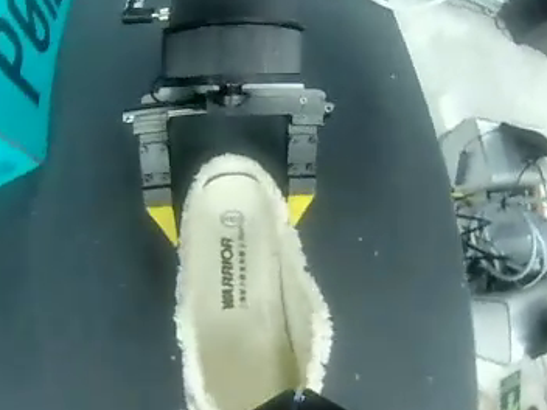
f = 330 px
What's the as-the-crow-flies distance from the spot at pixel (236, 166) to the spot at pixel (490, 278) in centimeters?
101.4 centimetres
What's the as-the-crow-flies distance from the spot at pixel (162, 123) to the spot at pixel (274, 106) in centimeters?
7.2 centimetres
What's the as-the-crow-flies distance from the spot at pixel (490, 117) to the spot at pixel (261, 134) in centimeters?
146.0 centimetres
Ranking the spot at pixel (236, 166) and the spot at pixel (274, 106) by distance from the camera, which comes out farther?
the spot at pixel (236, 166)
